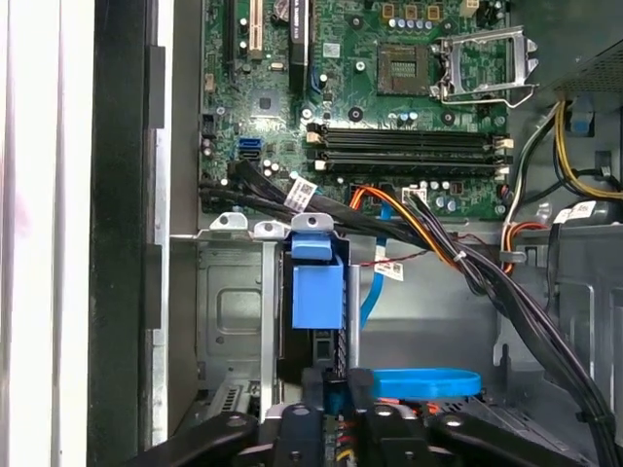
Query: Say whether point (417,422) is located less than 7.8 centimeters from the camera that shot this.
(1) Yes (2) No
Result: 2
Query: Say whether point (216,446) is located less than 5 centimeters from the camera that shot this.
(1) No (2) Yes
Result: 1
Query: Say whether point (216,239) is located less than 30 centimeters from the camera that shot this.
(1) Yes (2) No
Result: 1
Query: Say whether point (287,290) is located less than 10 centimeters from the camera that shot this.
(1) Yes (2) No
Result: 2
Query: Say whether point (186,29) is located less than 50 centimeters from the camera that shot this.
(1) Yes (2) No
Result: 1
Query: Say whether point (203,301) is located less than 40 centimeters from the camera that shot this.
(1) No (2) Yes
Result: 2
